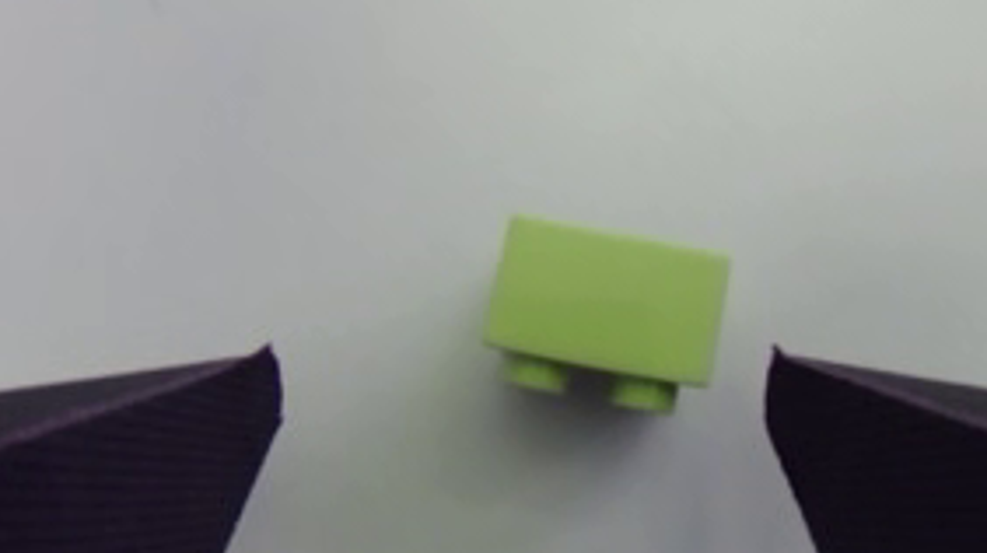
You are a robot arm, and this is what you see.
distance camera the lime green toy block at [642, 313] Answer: It's 10.7 centimeters away.
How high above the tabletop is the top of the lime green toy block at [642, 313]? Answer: It reaches 3.2 centimeters.
